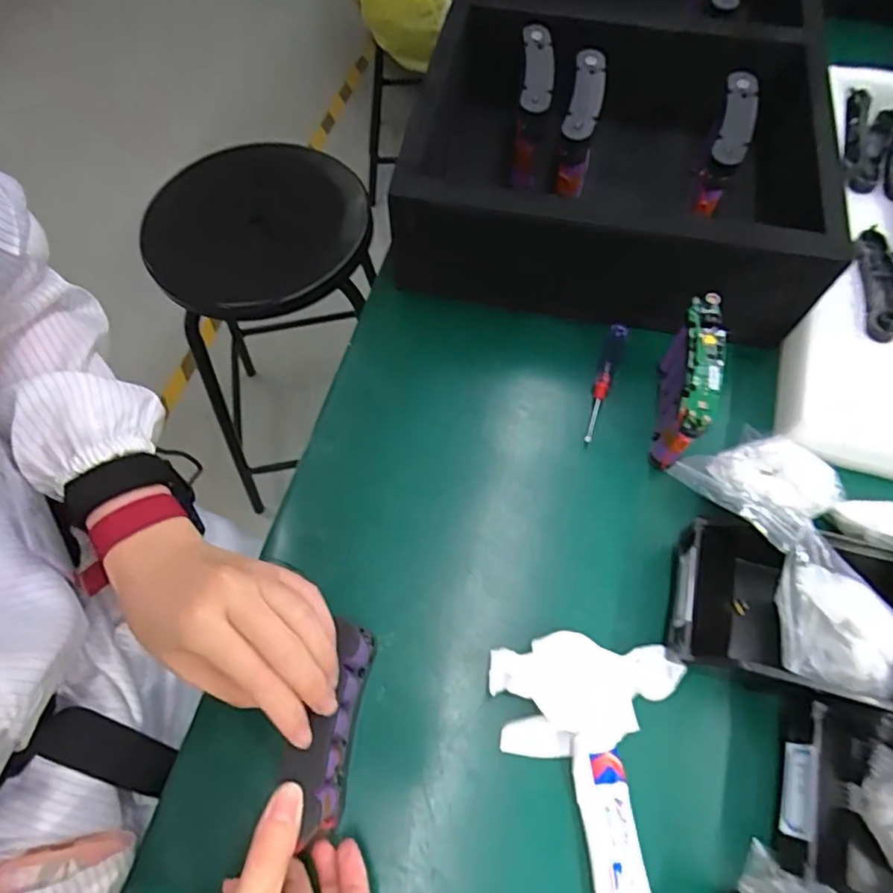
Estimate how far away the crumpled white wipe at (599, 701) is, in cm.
40.4
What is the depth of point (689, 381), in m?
0.454
